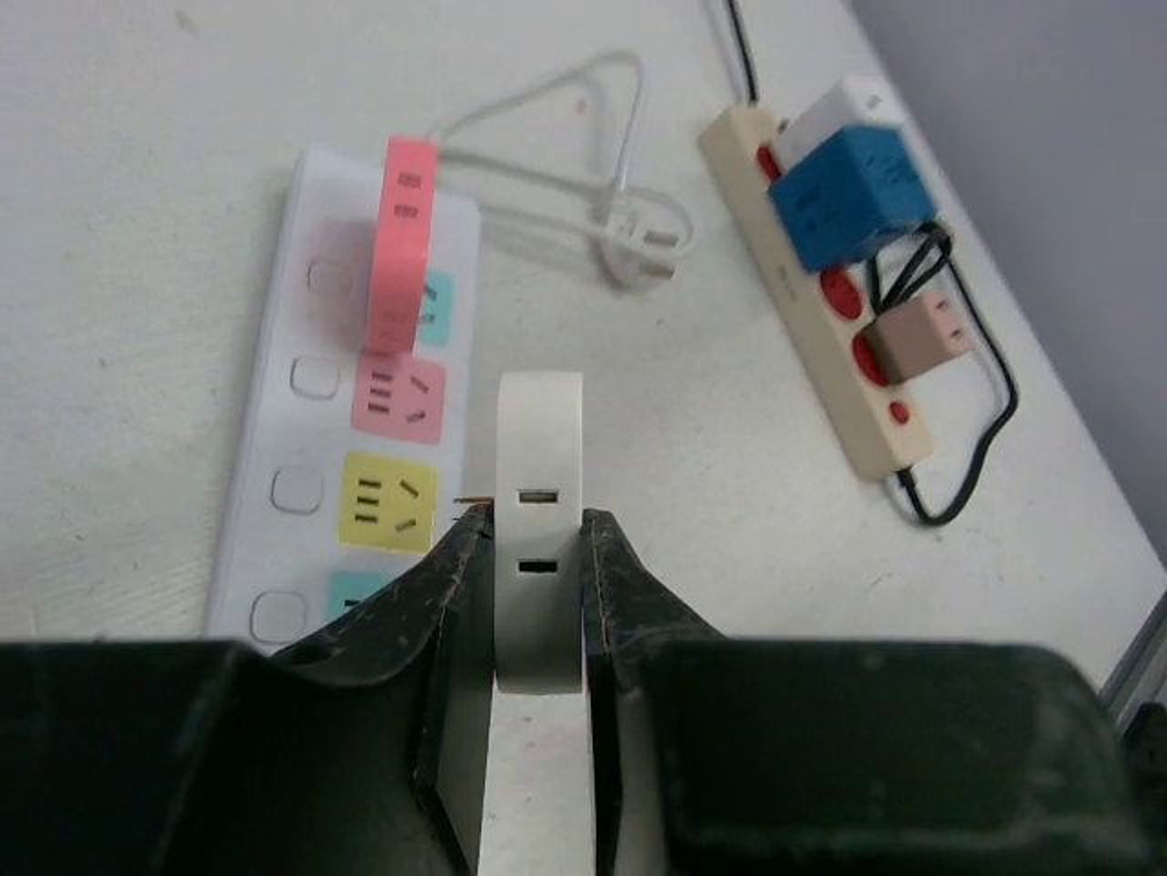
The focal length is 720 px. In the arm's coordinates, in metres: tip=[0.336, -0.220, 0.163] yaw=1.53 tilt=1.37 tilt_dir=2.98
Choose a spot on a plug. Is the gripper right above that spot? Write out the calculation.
Plug: pixel (921, 333)
Going straight down, the gripper lands at: (544, 525)
Offset right in the image ≈ 0.272 m
Offset up in the image ≈ 0.184 m
Image right, in the arm's axes = (cos(yaw), sin(yaw)) = (cos(1.53), sin(1.53)) = (0.041, 0.999)
Image up, in the arm's axes = (-sin(yaw), cos(yaw)) = (-0.999, 0.041)
Move = offset right * image right + offset up * image up = 0.272 * (0.041, 0.999) + 0.184 * (-0.999, 0.041) = (-0.173, 0.279) m
New position = tip + move = (0.336, -0.220) + (-0.173, 0.279) = (0.163, 0.059) m
Length of the move = sqrt((-0.173)^2 + 0.279^2) = 0.328 m
Lined up (within 0.02 m)? 0.328 >= 0.02, so no
